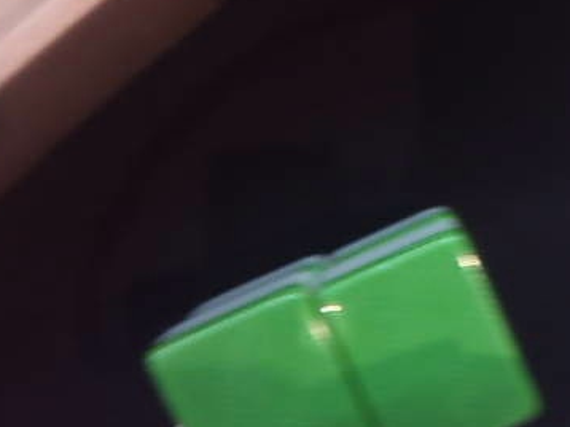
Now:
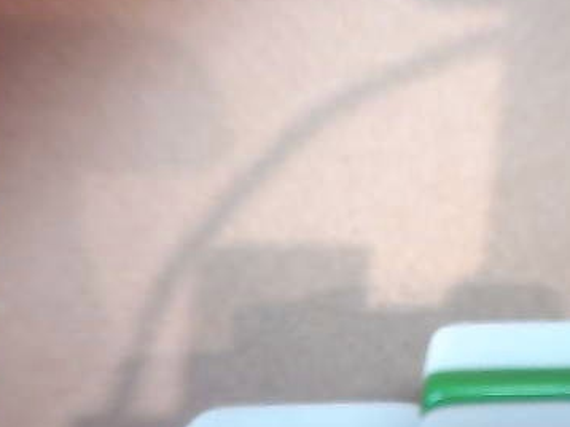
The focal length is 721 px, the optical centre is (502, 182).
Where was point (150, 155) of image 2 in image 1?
out of view
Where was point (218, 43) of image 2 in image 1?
out of view
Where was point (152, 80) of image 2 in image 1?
out of view
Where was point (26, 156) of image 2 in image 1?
out of view
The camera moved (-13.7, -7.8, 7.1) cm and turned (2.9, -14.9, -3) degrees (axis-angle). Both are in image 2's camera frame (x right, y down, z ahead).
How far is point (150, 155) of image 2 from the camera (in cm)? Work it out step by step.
Match in image 1: out of view, so can't triangulate
Estimated depth: about 12.6 cm
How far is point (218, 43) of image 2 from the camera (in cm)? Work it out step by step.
Match in image 1: out of view, so can't triangulate
Estimated depth: about 12.5 cm
